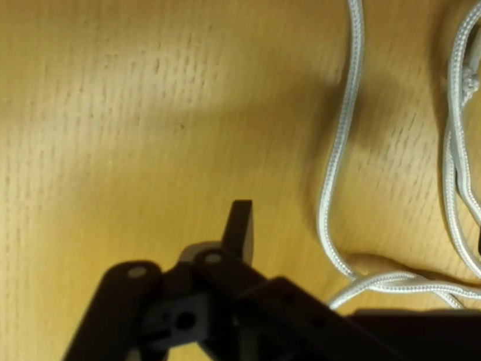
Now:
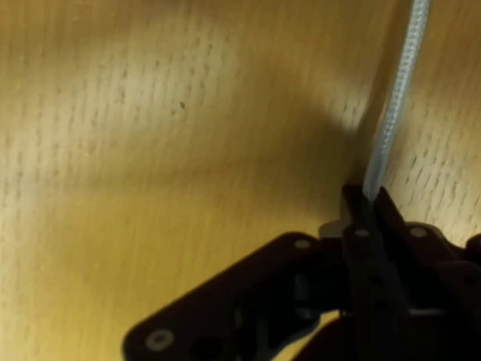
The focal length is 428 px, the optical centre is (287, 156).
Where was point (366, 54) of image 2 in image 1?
[319, 89]
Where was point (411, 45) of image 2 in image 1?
[352, 83]
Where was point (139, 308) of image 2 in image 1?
hidden
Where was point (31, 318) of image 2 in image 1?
[66, 284]
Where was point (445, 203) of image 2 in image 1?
[384, 201]
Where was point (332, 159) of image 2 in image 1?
[295, 166]
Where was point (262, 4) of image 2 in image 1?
[241, 53]
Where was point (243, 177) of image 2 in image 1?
[228, 179]
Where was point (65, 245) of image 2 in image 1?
[93, 228]
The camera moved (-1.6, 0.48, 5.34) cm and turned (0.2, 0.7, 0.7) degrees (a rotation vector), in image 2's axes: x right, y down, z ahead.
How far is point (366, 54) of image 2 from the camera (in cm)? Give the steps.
In image 1: (319, 89)
Lens distortion: small
Corrected for the turn = (319, 89) rotated by (-0.2, -0.7, -0.7) degrees = (313, 90)
Parallax in x = 313 − 366 = -53 px
Pixels from centre = 313 − 287 = 26 px
Depth = (focal length × move right − pixels from centre × move ahead) ÷ parallax = (428 × (-1.6) − 26 × 5.34) ÷ (-53) = (-684.8 − 138.84) ÷ (-53) = -823.64 ÷ (-53) = 15.5 cm
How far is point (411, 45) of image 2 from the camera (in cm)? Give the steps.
In image 1: (352, 83)
Lens distortion: small
Corrected for the turn = (352, 83) rotated by (-0.2, -0.7, -0.7) degrees = (346, 84)
Parallax in x = 346 − 411 = -65 px
Pixels from centre = 346 − 287 = 59 px
Depth = (focal length × move right − pixels from centre × move ahead) ÷ parallax = (428 × (-1.6) − 59 × 5.34) ÷ (-65) = (-684.8 − 315.06) ÷ (-65) = -999.86 ÷ (-65) = 15.4 cm
